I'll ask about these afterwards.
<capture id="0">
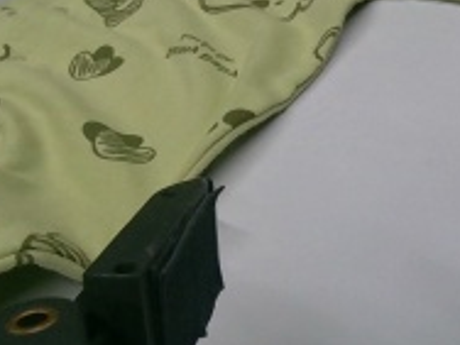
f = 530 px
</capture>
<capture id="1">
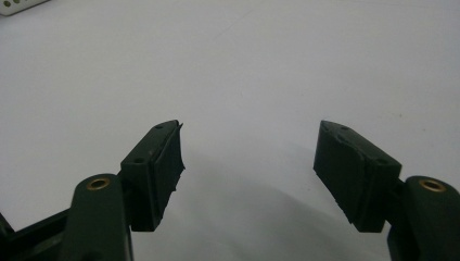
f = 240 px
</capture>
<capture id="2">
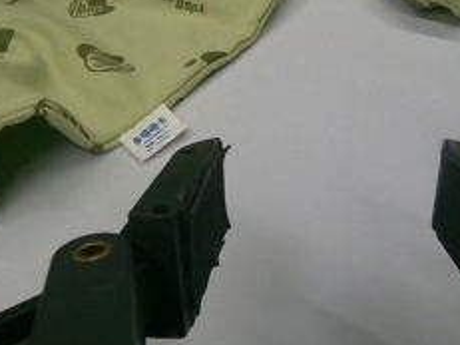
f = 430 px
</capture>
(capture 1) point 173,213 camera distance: 12.2 cm
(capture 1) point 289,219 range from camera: 11.3 cm
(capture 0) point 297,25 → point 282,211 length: 13.2 cm
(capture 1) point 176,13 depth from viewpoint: 30.2 cm
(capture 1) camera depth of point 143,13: 31.6 cm
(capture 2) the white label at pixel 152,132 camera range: 20.0 cm
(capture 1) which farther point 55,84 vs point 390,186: point 55,84
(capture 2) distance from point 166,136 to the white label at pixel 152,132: 0.8 cm
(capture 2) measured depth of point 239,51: 23.3 cm
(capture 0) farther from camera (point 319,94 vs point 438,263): point 319,94
